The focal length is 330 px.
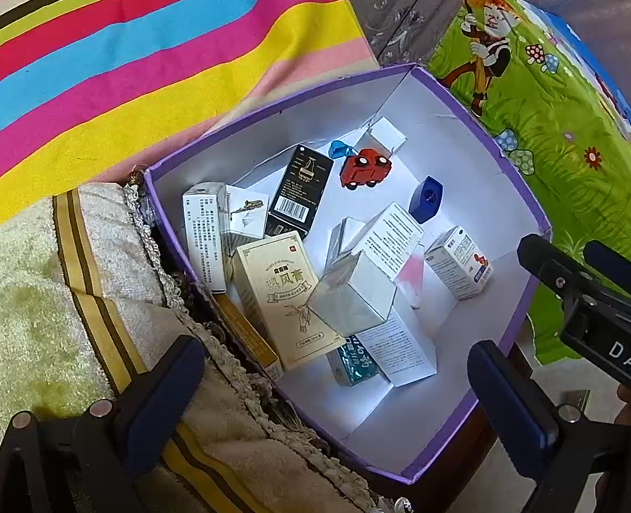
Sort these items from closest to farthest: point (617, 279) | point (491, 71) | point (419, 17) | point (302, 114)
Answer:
point (617, 279), point (302, 114), point (491, 71), point (419, 17)

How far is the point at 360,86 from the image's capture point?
0.272 metres

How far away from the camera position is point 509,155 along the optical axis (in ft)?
1.646

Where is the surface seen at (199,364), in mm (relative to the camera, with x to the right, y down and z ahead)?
(-39, 36, 102)

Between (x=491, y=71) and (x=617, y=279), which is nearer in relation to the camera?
(x=617, y=279)

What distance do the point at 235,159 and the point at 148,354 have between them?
0.585 ft

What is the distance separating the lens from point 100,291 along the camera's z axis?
0.339 ft

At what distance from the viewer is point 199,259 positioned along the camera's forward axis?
0.714 feet

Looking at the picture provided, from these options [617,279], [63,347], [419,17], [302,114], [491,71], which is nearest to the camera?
[63,347]

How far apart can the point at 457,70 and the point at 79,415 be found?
65.8 cm

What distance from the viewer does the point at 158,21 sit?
0.207 m

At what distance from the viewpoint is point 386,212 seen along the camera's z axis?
25.8 cm

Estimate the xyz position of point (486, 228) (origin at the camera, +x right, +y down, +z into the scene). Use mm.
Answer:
(202, -32, 354)

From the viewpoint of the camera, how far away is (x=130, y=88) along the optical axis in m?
0.183

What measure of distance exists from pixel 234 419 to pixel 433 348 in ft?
0.726

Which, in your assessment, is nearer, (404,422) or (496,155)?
(404,422)

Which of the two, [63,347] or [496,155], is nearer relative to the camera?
[63,347]

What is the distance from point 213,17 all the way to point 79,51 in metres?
0.118

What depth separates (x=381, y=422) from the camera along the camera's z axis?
0.250 m

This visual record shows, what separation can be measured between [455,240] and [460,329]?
9.3cm

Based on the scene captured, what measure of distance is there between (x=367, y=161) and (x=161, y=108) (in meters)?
0.207

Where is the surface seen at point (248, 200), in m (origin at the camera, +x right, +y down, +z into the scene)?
(-0.054, -0.044, 0.258)

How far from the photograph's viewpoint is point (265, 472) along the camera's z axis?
0.087 meters
